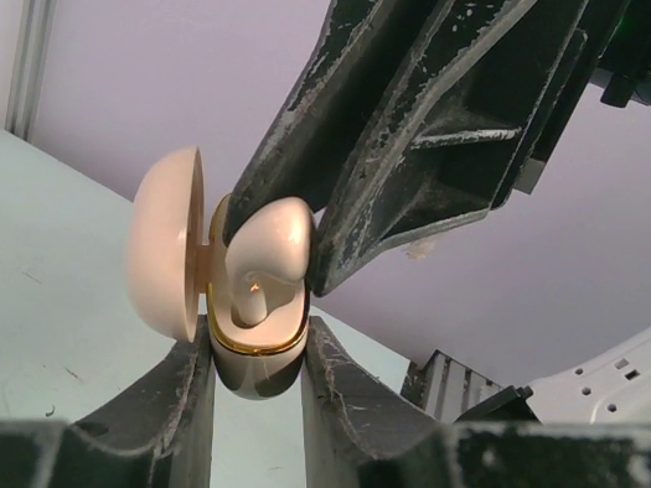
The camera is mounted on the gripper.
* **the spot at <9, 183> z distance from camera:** 65.1 cm
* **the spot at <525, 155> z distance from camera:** 14.8 cm
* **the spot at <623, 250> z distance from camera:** 64.0 cm
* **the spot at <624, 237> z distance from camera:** 63.5 cm
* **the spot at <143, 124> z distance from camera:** 76.8 cm
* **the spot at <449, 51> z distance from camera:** 10.5 cm
